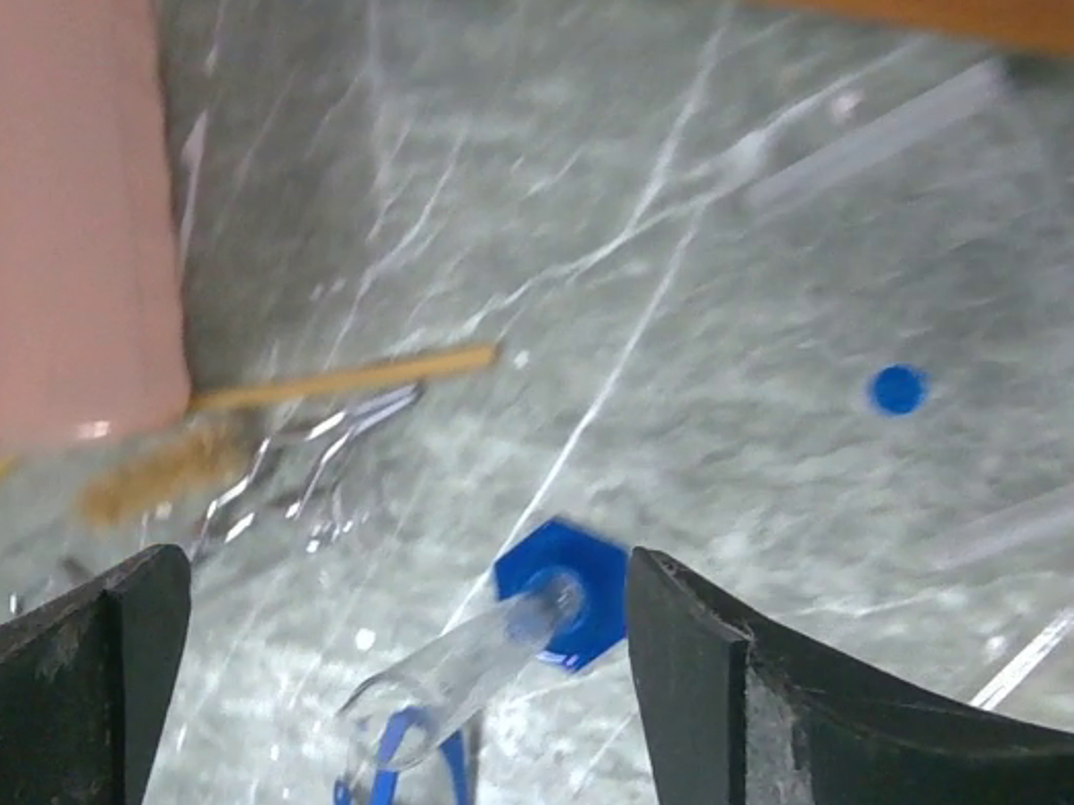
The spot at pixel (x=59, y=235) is 95 mm above the table.
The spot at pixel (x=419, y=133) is 0 mm above the table.
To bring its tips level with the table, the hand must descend 197 mm.
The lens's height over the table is 334 mm.
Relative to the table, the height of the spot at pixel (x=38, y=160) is 103 mm.
